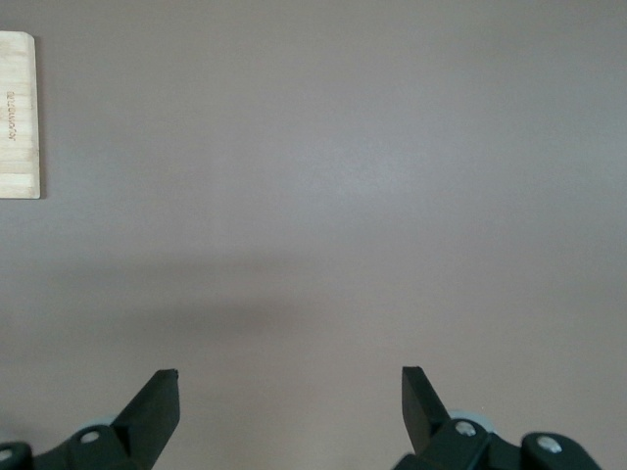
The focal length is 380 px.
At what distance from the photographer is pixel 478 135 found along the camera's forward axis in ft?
1.930

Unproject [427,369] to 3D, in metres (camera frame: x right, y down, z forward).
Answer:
(0.182, 0.217, 0.614)

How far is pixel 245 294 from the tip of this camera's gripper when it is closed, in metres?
0.445

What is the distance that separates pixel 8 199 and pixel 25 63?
0.203m

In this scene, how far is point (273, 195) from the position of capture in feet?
1.922

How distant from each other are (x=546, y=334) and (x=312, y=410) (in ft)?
1.322

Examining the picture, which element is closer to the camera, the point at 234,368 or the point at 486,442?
the point at 486,442

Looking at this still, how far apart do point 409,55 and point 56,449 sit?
617 millimetres

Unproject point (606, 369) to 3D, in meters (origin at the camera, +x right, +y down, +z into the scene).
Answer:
(0.483, 0.221, 0.623)

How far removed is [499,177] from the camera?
23.39 inches

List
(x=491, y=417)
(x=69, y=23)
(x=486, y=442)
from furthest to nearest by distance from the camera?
(x=491, y=417) > (x=69, y=23) > (x=486, y=442)

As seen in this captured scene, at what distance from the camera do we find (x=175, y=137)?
57.5 centimetres

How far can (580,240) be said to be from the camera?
60.6 cm

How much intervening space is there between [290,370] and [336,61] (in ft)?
1.603

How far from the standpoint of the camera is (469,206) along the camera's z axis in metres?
0.596

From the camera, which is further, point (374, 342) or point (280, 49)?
point (374, 342)

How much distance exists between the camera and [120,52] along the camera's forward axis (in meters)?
0.563

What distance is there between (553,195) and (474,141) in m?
0.155

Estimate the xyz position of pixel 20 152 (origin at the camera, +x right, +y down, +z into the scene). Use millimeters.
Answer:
(-439, -125, 557)

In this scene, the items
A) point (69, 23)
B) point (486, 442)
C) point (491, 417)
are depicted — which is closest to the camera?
point (486, 442)

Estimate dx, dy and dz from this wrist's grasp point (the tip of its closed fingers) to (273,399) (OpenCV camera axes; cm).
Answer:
(-5.7, 20.3, 44.6)

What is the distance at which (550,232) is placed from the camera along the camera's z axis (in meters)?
0.603

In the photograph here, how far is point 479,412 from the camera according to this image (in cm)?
62.2

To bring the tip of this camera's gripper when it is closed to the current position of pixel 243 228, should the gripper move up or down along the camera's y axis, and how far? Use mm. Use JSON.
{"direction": "up", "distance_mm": 72}

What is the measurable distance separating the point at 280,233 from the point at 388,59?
31.4cm

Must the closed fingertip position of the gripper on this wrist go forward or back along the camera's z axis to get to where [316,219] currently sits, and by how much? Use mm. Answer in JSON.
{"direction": "forward", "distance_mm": 427}

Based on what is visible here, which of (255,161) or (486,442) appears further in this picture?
(255,161)
